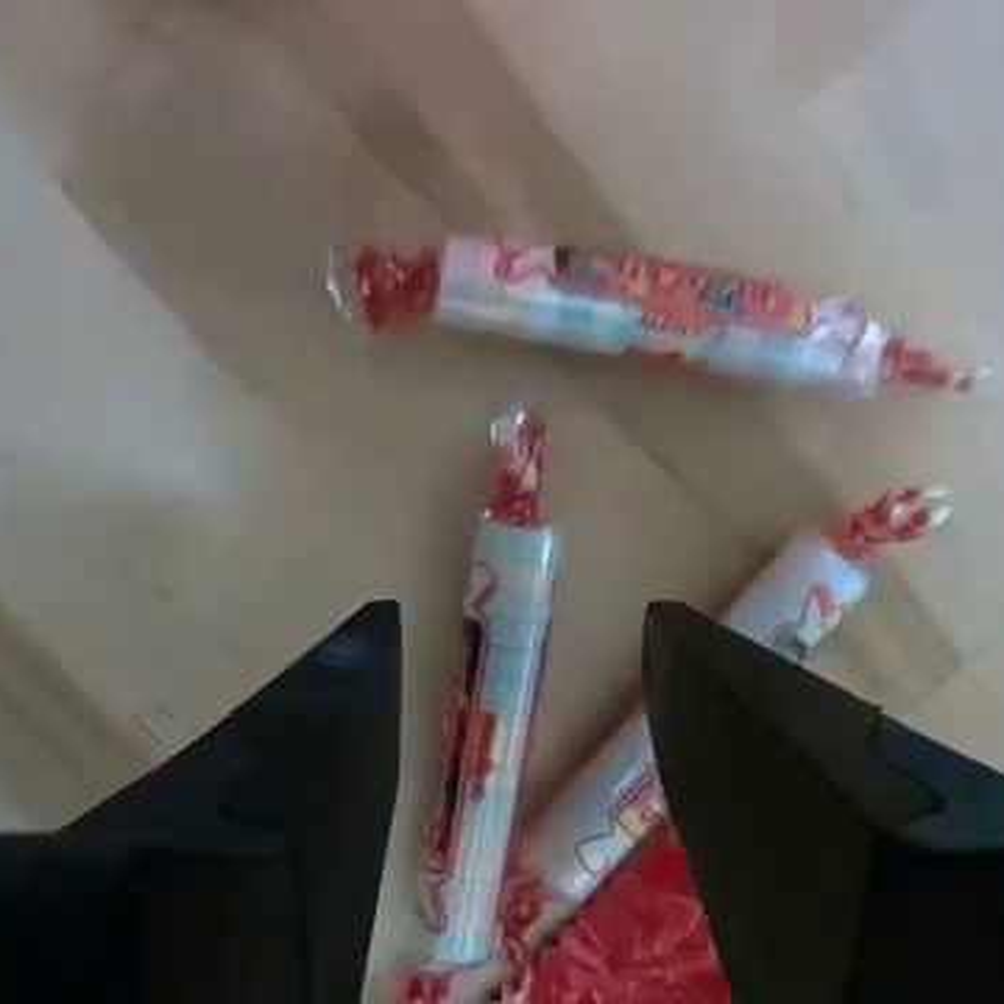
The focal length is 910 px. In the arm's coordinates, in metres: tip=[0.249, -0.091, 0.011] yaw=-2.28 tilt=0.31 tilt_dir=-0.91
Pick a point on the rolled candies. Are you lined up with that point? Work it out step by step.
Rolled candies: pixel (492, 718)
Going straight down, the gripper lands at: (524, 622)
Error right in the picture ~ -0.005 m
Error up in the picture ~ -0.013 m
Picture right, in the arm's axes = (cos(yaw), sin(yaw)) = (cos(-2.28), sin(-2.28)) = (-0.651, -0.759)
Picture up, in the arm's axes = (-sin(yaw), cos(yaw)) = (0.759, -0.651)
Move = error right * picture right + error up * picture up = -0.005 * (-0.651, -0.759) + (-0.013) * (0.759, -0.651) = (-0.007, 0.012) m
New position = tip + move = (0.249, -0.091) + (-0.007, 0.012) = (0.242, -0.079) m
Length of the move = sqrt((-0.007)**2 + 0.012**2) = 0.014 m
Lined up (within 0.02 m)? 0.014 < 0.02, so yes
